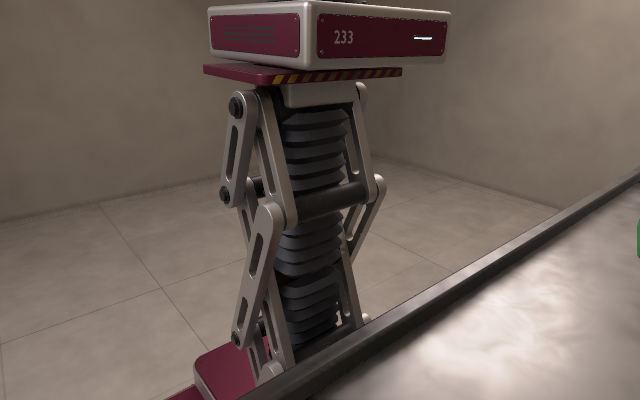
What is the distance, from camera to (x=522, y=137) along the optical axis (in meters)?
2.869

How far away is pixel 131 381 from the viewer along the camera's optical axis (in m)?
1.351

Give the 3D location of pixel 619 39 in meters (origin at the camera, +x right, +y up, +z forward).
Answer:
(1.741, 0.933, 2.312)

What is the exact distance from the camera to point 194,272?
1.982m

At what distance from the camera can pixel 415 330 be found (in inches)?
17.88

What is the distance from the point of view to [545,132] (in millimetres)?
2740

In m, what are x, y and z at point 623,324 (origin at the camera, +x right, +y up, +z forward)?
(0.357, -0.147, 0.468)

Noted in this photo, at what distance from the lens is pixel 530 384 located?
0.385 metres

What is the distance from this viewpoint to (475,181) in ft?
10.631

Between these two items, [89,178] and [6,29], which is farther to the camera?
[89,178]

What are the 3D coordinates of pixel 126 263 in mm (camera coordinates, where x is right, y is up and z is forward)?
(-998, -328, 2052)

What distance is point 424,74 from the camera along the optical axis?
3.385 metres

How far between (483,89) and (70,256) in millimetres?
2944

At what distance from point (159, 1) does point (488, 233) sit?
260.8 centimetres

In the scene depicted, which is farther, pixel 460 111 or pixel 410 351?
pixel 460 111

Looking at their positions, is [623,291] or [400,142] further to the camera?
[400,142]

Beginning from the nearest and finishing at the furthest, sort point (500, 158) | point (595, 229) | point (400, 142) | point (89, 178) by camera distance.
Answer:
point (595, 229) < point (89, 178) < point (500, 158) < point (400, 142)

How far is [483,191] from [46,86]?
3.076 m

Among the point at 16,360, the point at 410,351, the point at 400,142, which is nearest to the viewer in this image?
the point at 410,351

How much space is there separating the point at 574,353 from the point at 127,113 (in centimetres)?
291.2

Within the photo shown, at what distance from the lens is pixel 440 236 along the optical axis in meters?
2.381

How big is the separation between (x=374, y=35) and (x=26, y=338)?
1739 mm

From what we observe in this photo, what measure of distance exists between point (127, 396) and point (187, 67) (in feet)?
7.529
